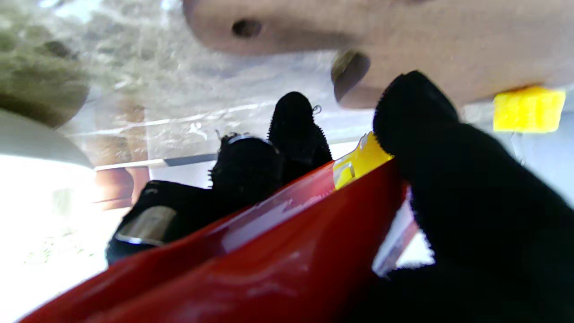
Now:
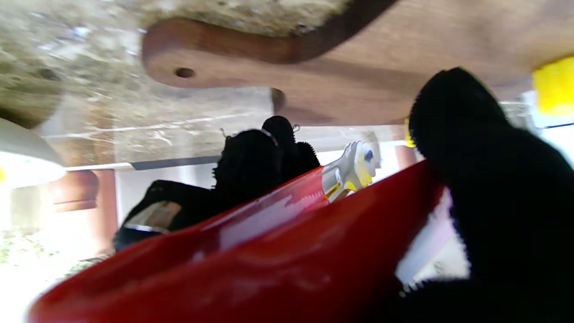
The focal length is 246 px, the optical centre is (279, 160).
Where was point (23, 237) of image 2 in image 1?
[63, 237]
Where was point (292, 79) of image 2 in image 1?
[394, 34]
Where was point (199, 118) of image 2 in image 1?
[242, 106]
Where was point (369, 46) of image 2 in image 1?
out of view
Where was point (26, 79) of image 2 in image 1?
[34, 59]
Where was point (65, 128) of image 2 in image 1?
[92, 123]
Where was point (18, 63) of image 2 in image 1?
[19, 33]
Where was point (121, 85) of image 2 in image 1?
[154, 62]
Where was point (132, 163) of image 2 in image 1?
[166, 159]
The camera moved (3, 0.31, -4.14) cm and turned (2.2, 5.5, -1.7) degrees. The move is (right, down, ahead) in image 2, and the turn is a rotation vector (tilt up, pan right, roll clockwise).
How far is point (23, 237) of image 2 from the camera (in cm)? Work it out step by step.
Match in image 1: (63, 237)
Lens distortion: too large to triangulate
Depth by eye ≈ 42.2 cm
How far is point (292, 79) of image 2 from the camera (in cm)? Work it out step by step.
Match in image 1: (394, 34)
Lens distortion: small
With the camera's turn undone = (394, 34) rotated by (-2.2, -5.5, 1.7) degrees = (368, 53)
Disparity in x = 368 − 292 = 76 px
Pixels from centre = 368 − 279 = 89 px
Depth = (focal length × move right − pixels from centre × move ahead) / disparity = (246 × 3 − 89 × (-4.14)) / 76 = (738 − (-368.46)) / 76 = 1106.46 / 76 = 14.6 cm
